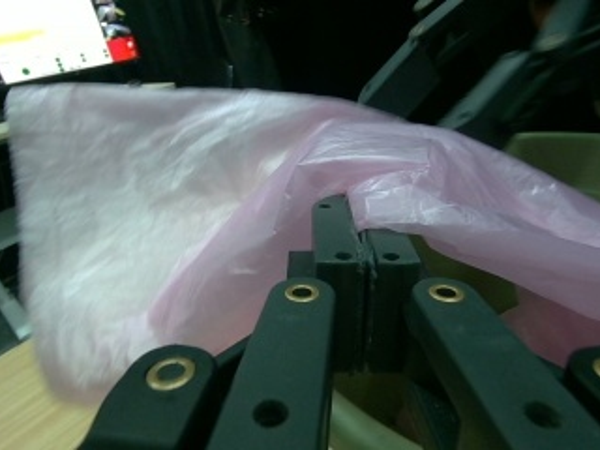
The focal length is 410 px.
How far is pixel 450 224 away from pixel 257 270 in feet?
0.210

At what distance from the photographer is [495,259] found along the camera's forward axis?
9.6 cm

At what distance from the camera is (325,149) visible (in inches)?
5.49

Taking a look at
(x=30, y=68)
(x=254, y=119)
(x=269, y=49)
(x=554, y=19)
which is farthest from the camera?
(x=30, y=68)

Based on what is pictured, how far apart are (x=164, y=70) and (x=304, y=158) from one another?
231.4 centimetres

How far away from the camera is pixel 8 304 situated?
1.753 meters

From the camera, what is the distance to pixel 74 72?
1.828 m

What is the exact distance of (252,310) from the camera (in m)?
0.137

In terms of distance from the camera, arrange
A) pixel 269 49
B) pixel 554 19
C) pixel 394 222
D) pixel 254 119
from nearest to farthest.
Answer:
pixel 394 222 < pixel 554 19 < pixel 254 119 < pixel 269 49

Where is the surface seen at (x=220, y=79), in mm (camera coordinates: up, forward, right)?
(755, 2132, -411)

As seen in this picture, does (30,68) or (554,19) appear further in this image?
(30,68)

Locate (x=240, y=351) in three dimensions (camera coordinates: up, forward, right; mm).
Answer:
(-22, 70, -10)

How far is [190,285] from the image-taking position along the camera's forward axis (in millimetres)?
138

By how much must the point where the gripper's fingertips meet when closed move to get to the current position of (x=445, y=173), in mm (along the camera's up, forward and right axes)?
(23, 5, 28)

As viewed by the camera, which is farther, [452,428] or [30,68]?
[30,68]

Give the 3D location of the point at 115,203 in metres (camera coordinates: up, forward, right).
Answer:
(0.009, 0.174, -0.077)

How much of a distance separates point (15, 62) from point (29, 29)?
147 millimetres

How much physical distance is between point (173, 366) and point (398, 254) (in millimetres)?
51

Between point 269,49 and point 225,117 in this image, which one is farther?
point 269,49

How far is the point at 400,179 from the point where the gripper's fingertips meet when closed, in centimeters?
2.6

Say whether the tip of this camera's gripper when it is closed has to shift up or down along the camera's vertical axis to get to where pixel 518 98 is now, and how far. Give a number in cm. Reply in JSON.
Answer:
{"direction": "up", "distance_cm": 5.0}

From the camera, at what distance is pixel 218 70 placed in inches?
84.99

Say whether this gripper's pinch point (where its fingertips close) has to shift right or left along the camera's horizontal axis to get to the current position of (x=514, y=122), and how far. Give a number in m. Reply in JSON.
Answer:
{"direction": "right", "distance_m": 0.060}

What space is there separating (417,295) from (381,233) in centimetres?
2.7

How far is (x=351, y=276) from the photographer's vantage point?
83 mm

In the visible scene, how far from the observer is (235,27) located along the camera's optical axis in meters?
1.455

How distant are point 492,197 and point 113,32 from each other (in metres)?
2.201
